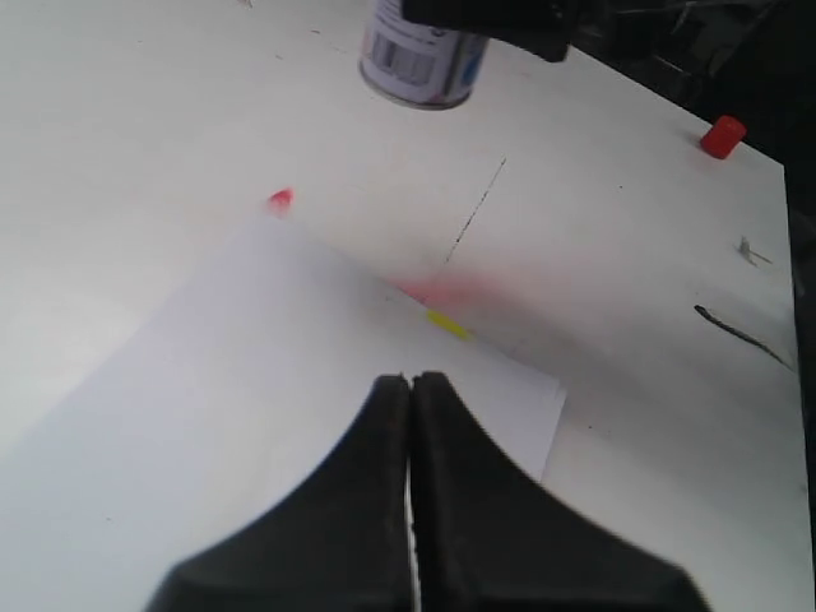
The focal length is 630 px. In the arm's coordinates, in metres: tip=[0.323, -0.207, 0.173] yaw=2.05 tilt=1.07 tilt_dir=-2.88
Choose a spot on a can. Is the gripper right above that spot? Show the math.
Can: pixel (423, 66)
Where the gripper would land: below the picture
Offset right in the picture ~ 0.022 m
Offset up in the picture ~ 0.197 m
Picture right, in the arm's axes = (cos(yaw), sin(yaw)) = (cos(2.05), sin(2.05)) = (-0.461, 0.887)
Picture up, in the arm's axes = (-sin(yaw), cos(yaw)) = (-0.887, -0.461)
Move = offset right * picture right + offset up * picture up = 0.022 * (-0.461, 0.887) + 0.197 * (-0.887, -0.461) = (-0.185, -0.071) m
New position = tip + move = (0.323, -0.207) + (-0.185, -0.071) = (0.138, -0.278) m
Distance to move = sqrt((-0.185)**2 + (-0.071)**2) = 0.198 m
Lined up (within 0.02 m)? 0.198 >= 0.02, so no
